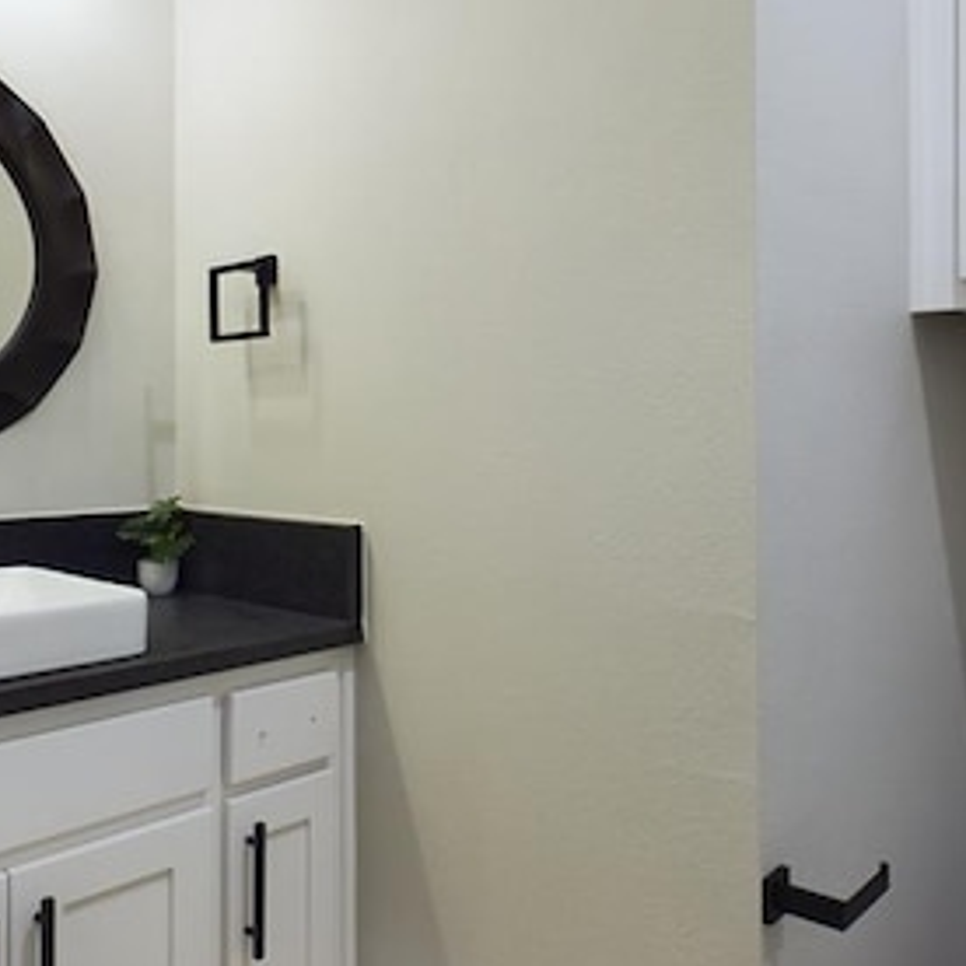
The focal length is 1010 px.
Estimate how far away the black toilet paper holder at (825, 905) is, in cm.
112.5
